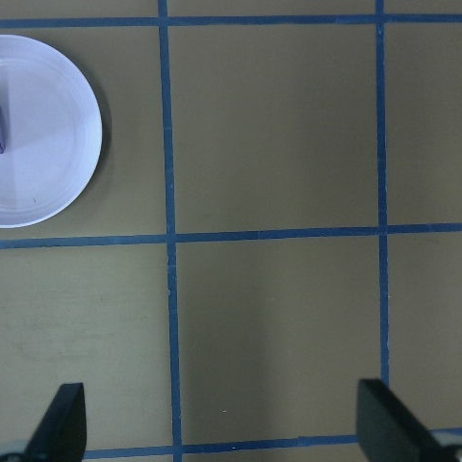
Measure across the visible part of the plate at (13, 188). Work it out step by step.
Physical size ≈ 19.8 cm
Edge pixels: (4, 35), (4, 227)
Apparent size = 227 - 35 = 192 px
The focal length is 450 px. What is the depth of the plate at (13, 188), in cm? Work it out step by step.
Depth = focal length · physical size / apparent size = 450 · 19.8 / 192 = 46.4 cm
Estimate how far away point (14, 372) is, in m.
0.488
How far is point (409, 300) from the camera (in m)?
0.505
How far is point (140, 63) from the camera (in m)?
0.488
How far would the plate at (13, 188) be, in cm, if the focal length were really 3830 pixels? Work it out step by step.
Depth = focal length · physical size / apparent size = 3830 · 19.8 / 192 = 395.0 cm
